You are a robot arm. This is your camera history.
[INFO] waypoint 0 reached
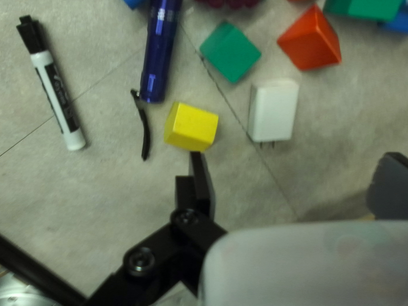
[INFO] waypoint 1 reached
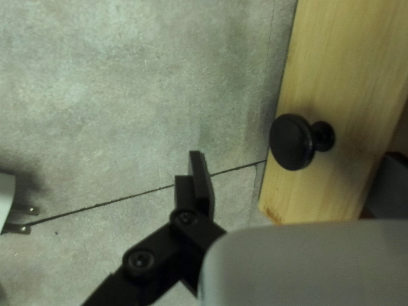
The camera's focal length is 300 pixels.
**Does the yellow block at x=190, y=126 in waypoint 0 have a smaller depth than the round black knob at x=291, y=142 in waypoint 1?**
No

